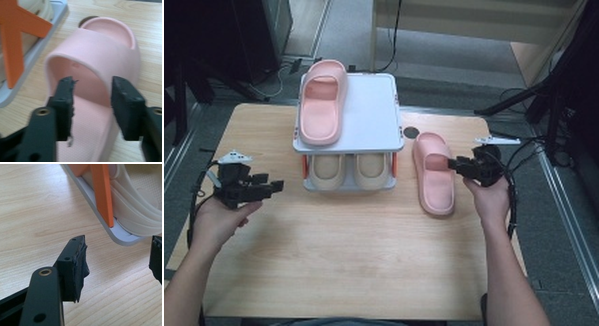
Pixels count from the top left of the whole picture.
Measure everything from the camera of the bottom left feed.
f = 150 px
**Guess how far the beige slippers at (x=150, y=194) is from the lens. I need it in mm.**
197 millimetres.

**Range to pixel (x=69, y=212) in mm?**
223 millimetres.

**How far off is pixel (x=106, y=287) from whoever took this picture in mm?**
175 millimetres.

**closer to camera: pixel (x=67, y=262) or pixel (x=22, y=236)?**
Pixel (x=67, y=262).

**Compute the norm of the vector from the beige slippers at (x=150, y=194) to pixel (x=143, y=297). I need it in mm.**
141 millimetres.

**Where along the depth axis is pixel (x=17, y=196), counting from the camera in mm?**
230 millimetres.

